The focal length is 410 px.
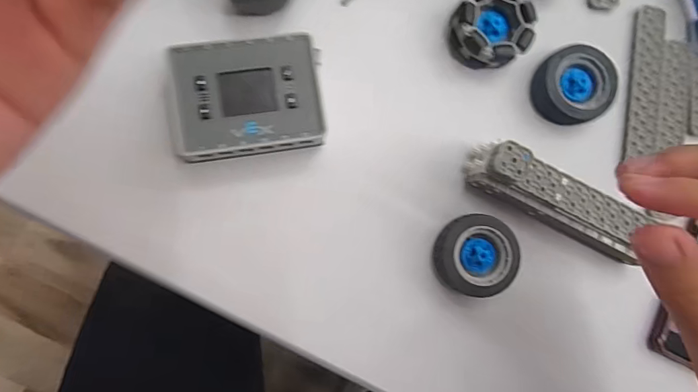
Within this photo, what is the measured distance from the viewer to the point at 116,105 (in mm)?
272

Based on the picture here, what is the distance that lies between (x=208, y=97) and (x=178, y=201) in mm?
79

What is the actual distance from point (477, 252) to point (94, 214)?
27.7 centimetres

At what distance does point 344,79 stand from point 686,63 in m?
0.291

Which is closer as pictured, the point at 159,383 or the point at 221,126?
the point at 221,126

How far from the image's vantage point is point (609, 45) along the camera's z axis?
35.9 centimetres

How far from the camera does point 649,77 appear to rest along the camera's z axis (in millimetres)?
362

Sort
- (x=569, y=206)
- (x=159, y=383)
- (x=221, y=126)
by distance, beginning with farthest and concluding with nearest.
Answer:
1. (x=159, y=383)
2. (x=569, y=206)
3. (x=221, y=126)

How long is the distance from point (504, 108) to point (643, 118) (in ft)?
0.388

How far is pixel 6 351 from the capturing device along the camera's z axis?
784mm

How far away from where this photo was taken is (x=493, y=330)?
1.104ft

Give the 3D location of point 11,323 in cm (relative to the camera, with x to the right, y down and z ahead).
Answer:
(-69.1, 25.9, 79.6)

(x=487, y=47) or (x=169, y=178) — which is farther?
(x=487, y=47)

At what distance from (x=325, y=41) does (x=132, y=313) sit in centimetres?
38.2

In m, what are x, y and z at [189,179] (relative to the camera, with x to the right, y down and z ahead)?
(-0.116, -0.012, 0.293)

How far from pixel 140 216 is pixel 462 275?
0.237 metres

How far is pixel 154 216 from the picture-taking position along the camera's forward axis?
0.287 metres

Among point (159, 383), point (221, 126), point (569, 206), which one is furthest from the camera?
point (159, 383)

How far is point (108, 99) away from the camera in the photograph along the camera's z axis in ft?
0.887

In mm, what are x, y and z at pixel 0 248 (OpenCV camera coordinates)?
(-699, 104, 778)

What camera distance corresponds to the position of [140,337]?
473mm

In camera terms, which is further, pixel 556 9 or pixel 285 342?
pixel 556 9

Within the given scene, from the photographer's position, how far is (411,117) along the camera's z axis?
0.326 m
